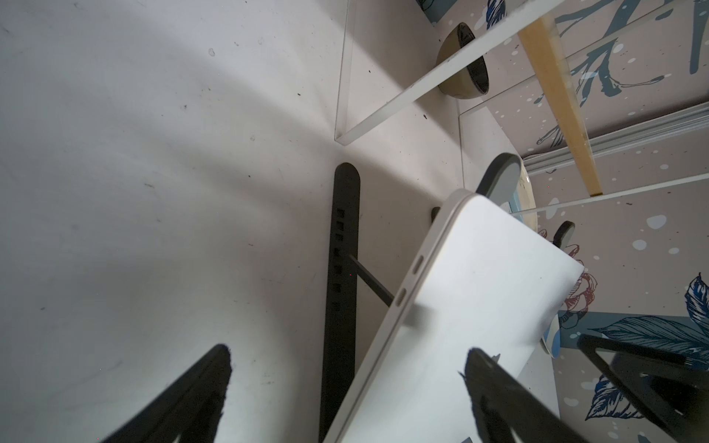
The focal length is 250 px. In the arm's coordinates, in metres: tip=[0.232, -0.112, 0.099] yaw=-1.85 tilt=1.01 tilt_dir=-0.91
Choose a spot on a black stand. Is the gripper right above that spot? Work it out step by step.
Black stand: pixel (341, 268)
Going straight down, the gripper lands at: (254, 332)
Gap right in the image ≈ 0.066 m
Gap up in the image ≈ 0.042 m
Image right, in the arm's axes = (cos(yaw), sin(yaw)) = (cos(-1.85), sin(-1.85)) = (-0.276, -0.961)
Image up, in the arm's axes = (-sin(yaw), cos(yaw)) = (0.961, -0.276)
Move = gap right × image right + gap up × image up = 0.066 × (-0.276, -0.961) + 0.042 × (0.961, -0.276) = (0.022, -0.075) m
Target = tip + move = (0.232, -0.112) + (0.022, -0.075) = (0.254, -0.187) m
Length of the move = √(0.022² + (-0.075)²) = 0.078 m
Lined up (within 0.02 m)? 0.078 ≥ 0.02, so no
